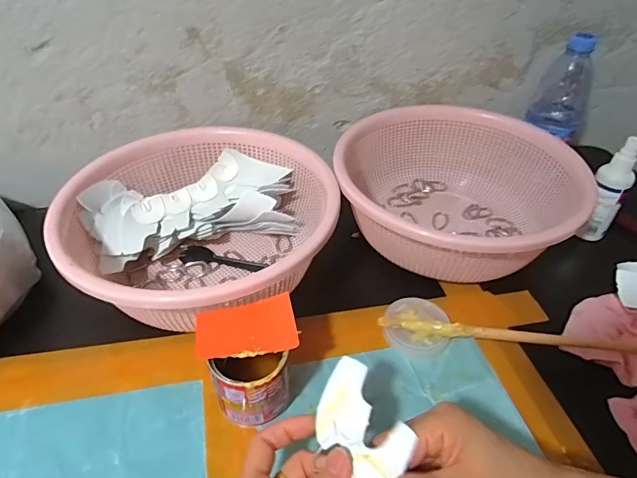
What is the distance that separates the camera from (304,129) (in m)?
0.608

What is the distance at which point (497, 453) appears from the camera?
0.858 ft

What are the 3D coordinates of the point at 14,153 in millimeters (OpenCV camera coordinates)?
(-382, -107, 541)

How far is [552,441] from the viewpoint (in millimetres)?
355

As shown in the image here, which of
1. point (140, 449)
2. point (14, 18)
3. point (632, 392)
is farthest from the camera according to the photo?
point (14, 18)

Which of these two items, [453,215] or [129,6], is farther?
[453,215]

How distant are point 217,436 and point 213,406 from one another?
2.5 cm

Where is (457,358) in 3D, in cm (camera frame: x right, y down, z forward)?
(13.3, 11.5, 41.2)

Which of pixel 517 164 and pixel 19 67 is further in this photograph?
pixel 517 164

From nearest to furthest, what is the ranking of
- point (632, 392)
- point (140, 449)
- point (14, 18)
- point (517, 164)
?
point (140, 449) < point (632, 392) < point (14, 18) < point (517, 164)

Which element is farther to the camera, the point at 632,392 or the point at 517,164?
the point at 517,164

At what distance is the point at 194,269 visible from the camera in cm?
49.0

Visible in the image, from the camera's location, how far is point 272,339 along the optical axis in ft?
1.120

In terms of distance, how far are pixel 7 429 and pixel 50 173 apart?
0.333 m

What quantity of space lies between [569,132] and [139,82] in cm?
57.3

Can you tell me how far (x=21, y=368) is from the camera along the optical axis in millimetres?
404

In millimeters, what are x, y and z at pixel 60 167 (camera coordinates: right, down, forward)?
(-337, -94, 561)

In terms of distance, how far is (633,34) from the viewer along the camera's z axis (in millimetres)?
611

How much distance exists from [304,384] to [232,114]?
358 mm

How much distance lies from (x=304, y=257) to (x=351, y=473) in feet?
0.608

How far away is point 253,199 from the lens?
49.0 centimetres

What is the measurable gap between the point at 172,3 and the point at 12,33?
171 mm

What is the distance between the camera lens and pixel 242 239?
1.740ft
